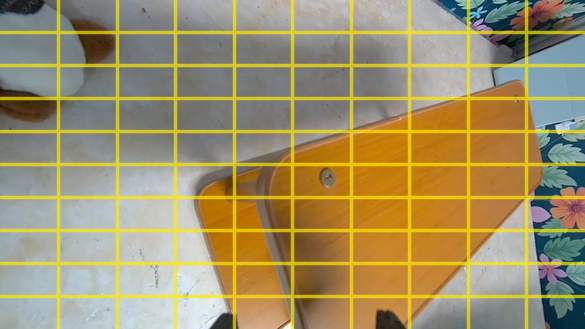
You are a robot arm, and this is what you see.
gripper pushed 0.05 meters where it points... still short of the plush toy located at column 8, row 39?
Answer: yes
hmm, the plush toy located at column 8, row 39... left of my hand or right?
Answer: left
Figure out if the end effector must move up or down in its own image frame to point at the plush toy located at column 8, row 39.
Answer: up
